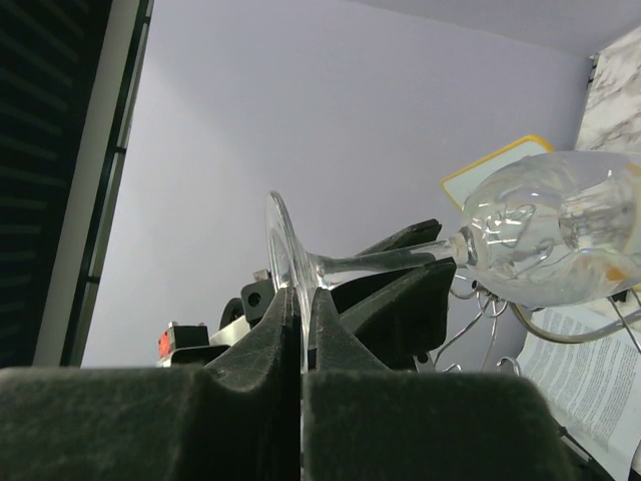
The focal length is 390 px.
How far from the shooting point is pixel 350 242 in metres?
0.855

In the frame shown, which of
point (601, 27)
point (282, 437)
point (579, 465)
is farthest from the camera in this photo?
point (601, 27)

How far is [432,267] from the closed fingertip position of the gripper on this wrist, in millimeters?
52

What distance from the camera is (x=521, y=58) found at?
851 millimetres

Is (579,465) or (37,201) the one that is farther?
(37,201)

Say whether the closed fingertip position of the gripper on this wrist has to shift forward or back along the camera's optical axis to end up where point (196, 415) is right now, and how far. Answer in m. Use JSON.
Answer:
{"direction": "back", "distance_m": 0.115}

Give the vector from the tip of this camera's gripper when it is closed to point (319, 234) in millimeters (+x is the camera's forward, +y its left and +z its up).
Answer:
(701, 2, 38)

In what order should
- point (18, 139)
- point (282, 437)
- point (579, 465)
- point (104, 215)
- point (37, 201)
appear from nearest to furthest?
1. point (282, 437)
2. point (579, 465)
3. point (18, 139)
4. point (37, 201)
5. point (104, 215)

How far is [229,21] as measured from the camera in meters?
0.818

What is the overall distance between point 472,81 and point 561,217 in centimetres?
79.8

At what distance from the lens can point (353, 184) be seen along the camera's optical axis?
2.784ft

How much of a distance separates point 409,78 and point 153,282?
702 mm

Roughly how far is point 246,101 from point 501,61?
22.03 inches

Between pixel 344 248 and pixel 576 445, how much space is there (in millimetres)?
535

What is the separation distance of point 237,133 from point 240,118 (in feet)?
0.106

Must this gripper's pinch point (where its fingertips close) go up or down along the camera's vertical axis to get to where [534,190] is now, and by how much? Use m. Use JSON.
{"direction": "up", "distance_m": 0.042}

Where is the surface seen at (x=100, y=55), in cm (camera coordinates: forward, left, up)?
(254.6, 146.4, 123.2)

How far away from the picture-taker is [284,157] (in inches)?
33.01

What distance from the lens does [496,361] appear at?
2.910ft

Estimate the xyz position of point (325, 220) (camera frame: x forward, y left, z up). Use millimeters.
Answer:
(849, -3, 48)

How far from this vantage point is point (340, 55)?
833mm

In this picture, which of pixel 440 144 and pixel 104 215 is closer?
pixel 440 144

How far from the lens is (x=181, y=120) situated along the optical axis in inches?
32.47

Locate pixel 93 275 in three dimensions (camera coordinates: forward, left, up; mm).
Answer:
(2594, 1532, -211)

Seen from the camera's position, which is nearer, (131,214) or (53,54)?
(131,214)

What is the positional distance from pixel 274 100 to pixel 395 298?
2.457ft

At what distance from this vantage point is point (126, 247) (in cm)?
83.4
